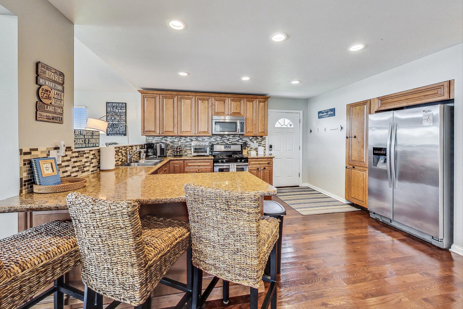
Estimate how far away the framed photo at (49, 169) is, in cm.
148.0
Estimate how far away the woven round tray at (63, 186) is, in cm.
142.0
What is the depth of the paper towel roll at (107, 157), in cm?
246.1
